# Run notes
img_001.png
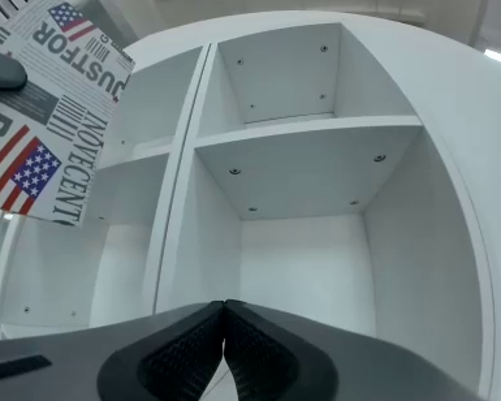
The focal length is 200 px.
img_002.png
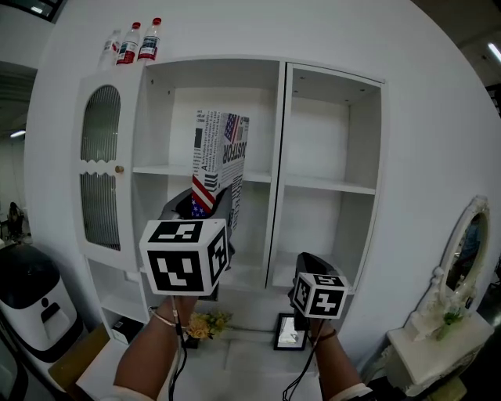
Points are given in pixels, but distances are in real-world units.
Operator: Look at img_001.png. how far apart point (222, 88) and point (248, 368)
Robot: Around 40.7cm.
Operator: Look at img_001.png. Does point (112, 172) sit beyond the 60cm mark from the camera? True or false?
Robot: false
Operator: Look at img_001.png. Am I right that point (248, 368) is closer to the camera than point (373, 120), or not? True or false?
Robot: true
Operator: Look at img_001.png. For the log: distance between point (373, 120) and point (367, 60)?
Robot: Straight line: 16.9cm.
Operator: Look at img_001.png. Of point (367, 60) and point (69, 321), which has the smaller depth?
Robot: Point (367, 60) is in front.
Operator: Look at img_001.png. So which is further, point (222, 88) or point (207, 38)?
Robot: It's point (207, 38).
